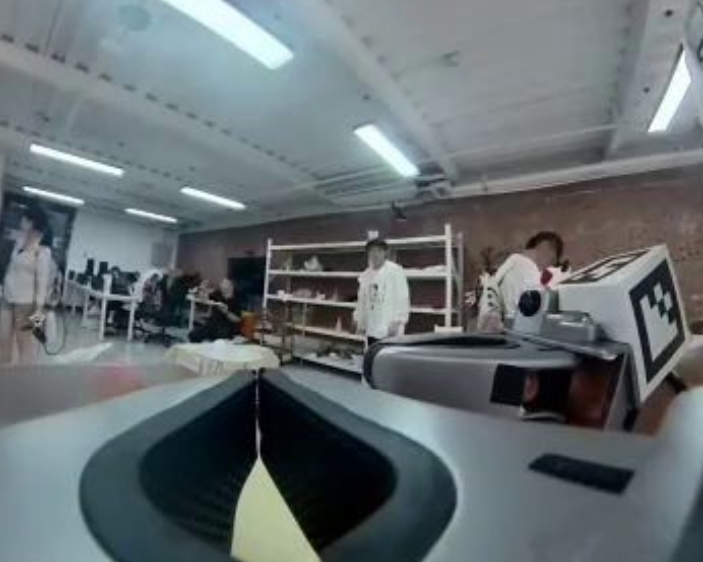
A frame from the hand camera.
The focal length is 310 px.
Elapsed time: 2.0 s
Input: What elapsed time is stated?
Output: The stated elapsed time is 2.0 s.
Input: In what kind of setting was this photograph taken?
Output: An indoor workshop or office space.
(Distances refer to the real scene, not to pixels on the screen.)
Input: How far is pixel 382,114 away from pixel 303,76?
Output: 1.00 meters
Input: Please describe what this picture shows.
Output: The picture shows a wide indoor view past the dark jaws of a gripper, with several people, white shelving against a brick wall, tables in the background, and a device bearing black-and-white square markers on the right.
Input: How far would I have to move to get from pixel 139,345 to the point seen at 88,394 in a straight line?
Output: 4.70 meters
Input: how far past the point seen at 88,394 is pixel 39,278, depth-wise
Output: 1.19 meters
